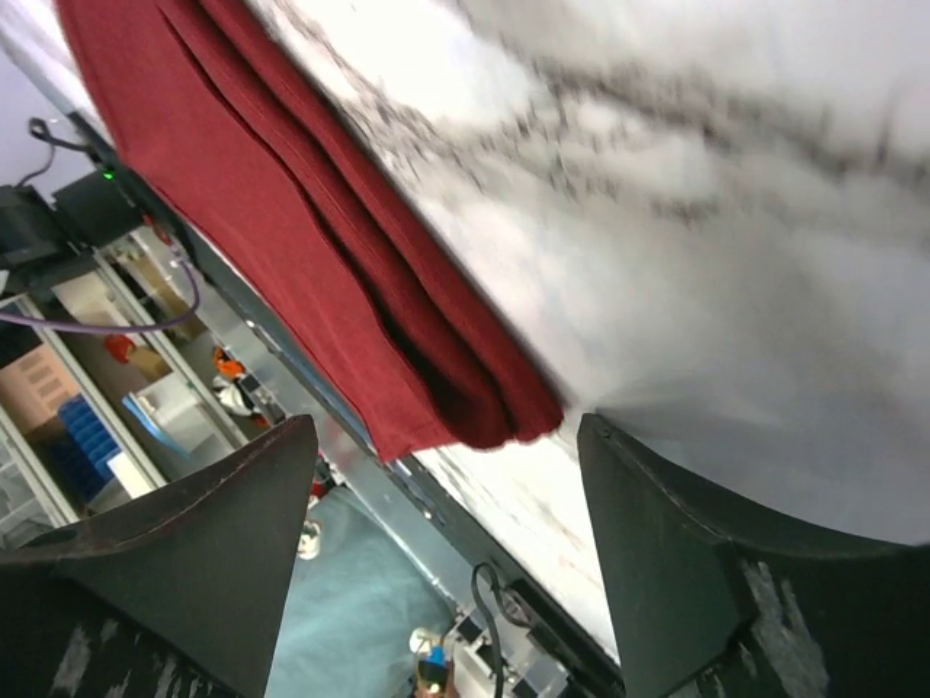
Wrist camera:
Question: Is the pointing axis of your fingers within 0.04 m of the dark red cloth napkin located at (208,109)? Return JSON.
Answer: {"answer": false}

